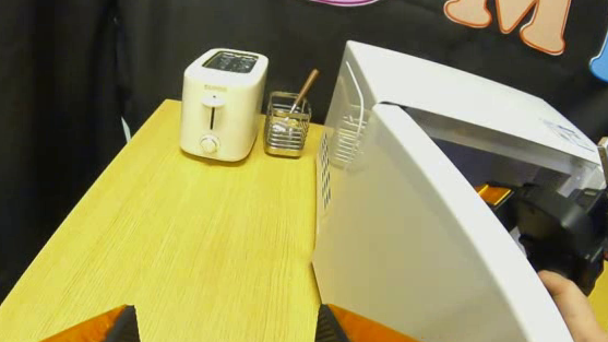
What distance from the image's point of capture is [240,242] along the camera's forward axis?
1.407 feet

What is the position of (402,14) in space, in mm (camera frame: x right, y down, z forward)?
(214, -348, 623)

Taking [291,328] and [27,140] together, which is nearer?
[291,328]

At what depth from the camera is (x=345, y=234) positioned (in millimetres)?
340

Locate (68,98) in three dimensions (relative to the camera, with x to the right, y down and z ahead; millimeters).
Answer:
(-436, -156, 532)

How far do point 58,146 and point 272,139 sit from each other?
0.406m

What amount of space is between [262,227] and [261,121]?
291 mm

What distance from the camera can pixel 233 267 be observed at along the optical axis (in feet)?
1.279

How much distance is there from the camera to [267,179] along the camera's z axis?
1.830 feet

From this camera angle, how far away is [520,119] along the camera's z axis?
1.194 ft

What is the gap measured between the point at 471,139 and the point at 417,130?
0.095m

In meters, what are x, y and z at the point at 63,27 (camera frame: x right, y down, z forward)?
(-0.401, -0.286, 0.448)

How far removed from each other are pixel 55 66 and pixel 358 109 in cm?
50.7

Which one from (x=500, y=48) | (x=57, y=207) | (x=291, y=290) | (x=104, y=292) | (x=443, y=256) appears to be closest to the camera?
(x=443, y=256)

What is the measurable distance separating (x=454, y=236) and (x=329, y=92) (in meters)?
0.599

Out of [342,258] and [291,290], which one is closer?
[342,258]

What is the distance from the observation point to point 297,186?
1.840 ft

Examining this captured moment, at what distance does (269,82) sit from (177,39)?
22.3cm

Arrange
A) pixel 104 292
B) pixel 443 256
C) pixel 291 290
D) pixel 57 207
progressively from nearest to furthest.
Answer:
pixel 443 256, pixel 104 292, pixel 291 290, pixel 57 207

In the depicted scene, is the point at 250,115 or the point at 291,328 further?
the point at 250,115

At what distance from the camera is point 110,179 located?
45.1 centimetres

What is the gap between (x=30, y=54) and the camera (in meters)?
0.373

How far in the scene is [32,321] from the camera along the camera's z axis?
0.777ft
